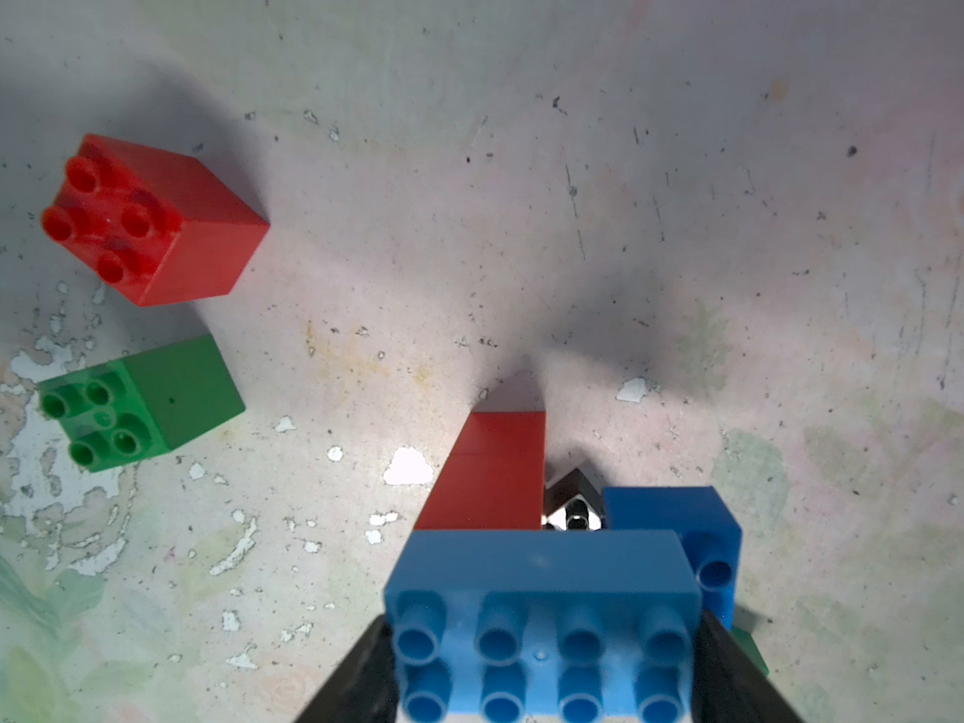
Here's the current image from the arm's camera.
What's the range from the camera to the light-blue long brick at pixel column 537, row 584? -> 3.0 inches
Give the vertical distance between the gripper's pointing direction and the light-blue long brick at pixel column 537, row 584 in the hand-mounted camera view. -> 0.9 inches up
